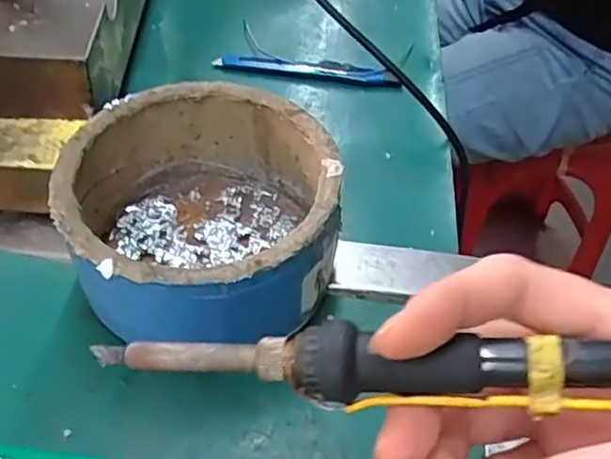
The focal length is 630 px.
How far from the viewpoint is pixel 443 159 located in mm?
383

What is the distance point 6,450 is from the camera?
0.551ft

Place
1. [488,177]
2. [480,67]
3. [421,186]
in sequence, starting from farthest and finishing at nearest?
[488,177] → [480,67] → [421,186]

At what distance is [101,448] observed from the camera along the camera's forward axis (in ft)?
0.829

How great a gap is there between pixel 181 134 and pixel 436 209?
0.143 meters

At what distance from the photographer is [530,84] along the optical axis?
81.8cm

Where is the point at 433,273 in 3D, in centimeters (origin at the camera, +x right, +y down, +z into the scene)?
(6.5, 2.2, 31.6)

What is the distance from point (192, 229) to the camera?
323 mm

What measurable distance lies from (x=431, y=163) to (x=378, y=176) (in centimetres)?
3.8

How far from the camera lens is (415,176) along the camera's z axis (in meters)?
0.369

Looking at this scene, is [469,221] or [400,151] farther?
[469,221]

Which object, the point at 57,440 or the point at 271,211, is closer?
the point at 57,440

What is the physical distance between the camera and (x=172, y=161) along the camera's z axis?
13.18 inches

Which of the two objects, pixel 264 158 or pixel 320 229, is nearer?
pixel 320 229

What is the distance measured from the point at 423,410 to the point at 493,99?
2.305 feet

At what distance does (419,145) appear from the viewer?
39.4cm

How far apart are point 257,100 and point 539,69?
2.083 ft

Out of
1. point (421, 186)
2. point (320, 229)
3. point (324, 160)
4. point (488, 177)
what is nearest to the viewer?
point (320, 229)

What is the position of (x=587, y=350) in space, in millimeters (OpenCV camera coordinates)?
(75, 32, 167)

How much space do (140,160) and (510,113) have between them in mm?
619

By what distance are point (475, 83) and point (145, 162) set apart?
592 millimetres

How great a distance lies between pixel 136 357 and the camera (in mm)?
193

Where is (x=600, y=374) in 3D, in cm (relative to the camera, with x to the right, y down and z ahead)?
(7.8, 3.8, 16.6)
